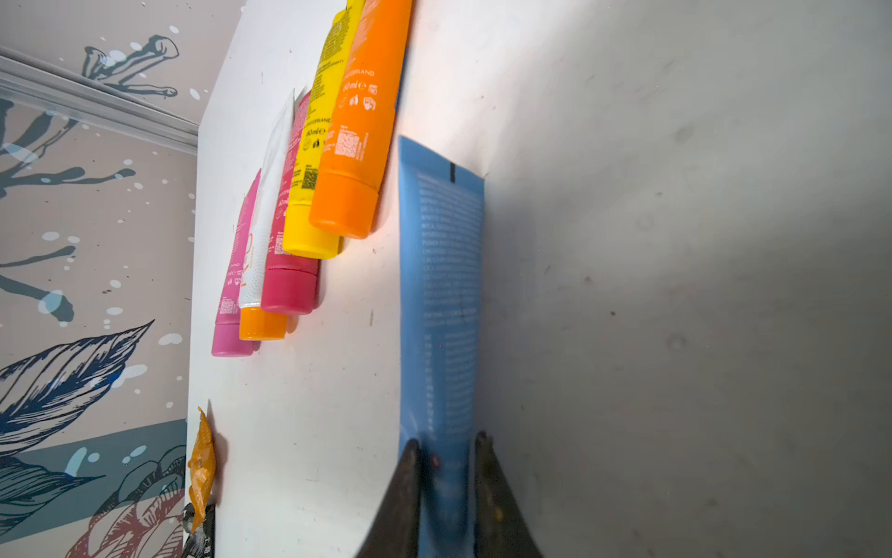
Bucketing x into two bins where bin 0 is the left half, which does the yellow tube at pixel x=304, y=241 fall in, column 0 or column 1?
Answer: Column 0
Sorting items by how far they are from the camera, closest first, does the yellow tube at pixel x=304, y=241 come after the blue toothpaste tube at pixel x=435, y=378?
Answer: Yes
